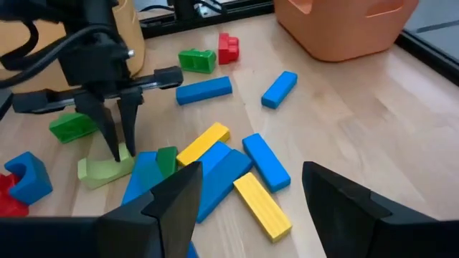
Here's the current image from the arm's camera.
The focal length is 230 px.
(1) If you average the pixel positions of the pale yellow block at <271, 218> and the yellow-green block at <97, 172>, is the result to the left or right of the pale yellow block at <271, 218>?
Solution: left
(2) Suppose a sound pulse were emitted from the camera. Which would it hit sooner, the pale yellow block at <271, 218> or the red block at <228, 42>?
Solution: the pale yellow block
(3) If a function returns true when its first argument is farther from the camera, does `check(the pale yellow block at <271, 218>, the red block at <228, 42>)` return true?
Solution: no
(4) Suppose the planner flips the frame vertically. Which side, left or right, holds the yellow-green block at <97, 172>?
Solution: left
